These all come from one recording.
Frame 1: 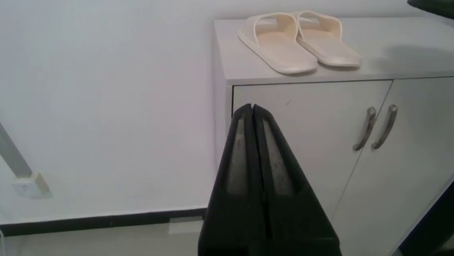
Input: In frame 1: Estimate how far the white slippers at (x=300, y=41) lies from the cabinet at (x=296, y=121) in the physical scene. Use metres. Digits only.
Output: 0.125
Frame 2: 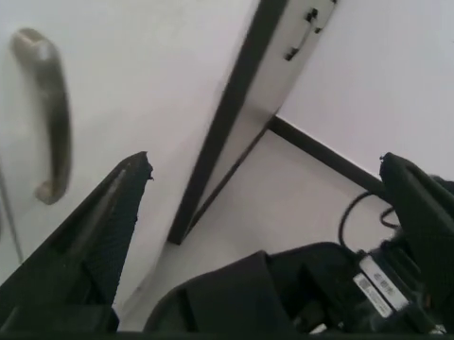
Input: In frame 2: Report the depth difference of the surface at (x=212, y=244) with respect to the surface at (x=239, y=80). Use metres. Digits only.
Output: 0.511
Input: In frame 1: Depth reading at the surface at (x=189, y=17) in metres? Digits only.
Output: 0.546
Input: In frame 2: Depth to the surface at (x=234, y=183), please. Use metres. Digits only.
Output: 1.094
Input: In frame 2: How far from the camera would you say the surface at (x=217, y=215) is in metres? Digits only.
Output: 0.990
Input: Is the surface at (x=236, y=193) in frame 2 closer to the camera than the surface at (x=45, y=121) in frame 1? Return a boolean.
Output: False
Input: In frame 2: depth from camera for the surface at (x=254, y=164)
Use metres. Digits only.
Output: 1.194
